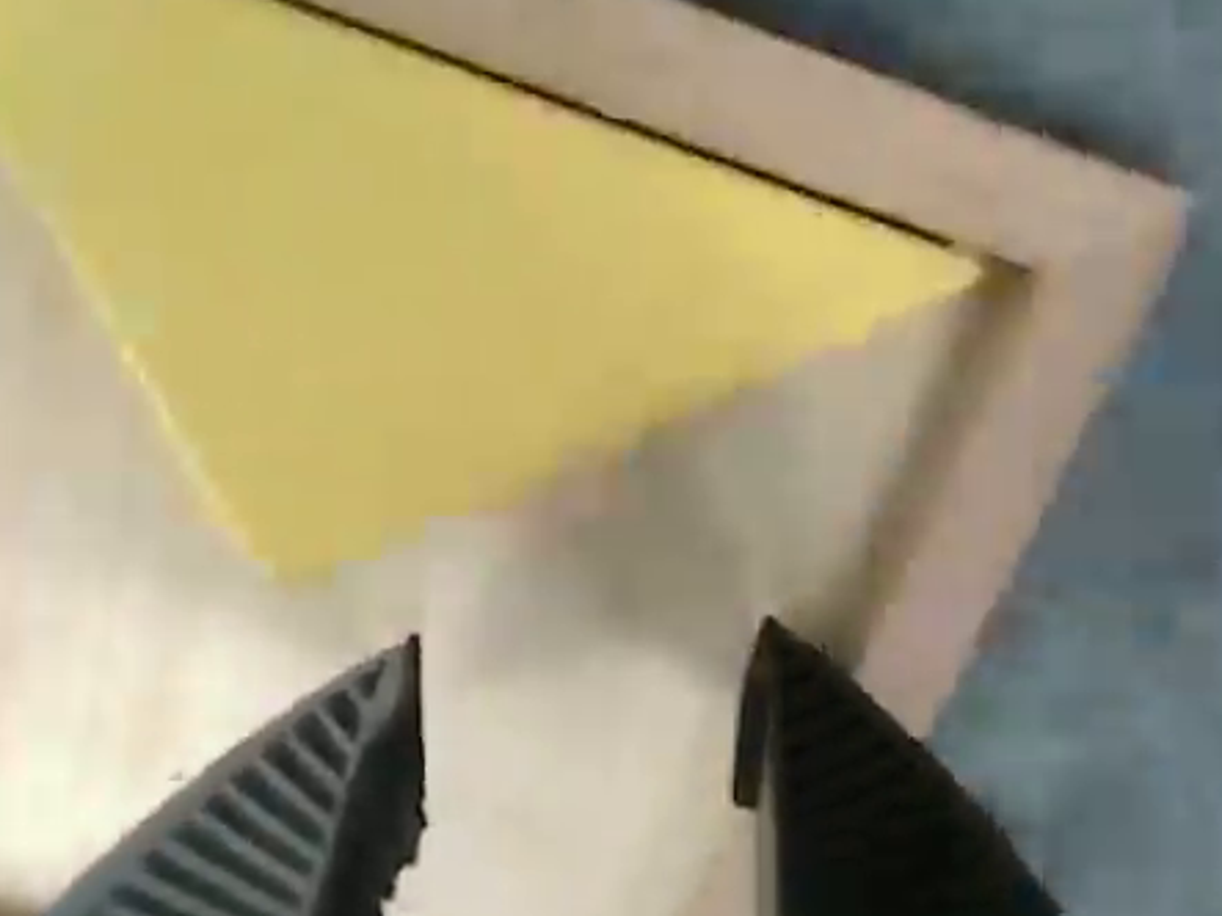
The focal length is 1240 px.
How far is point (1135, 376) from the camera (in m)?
0.114
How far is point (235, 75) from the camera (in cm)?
10.2
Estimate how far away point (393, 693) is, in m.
0.113
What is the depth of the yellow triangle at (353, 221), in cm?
10.9
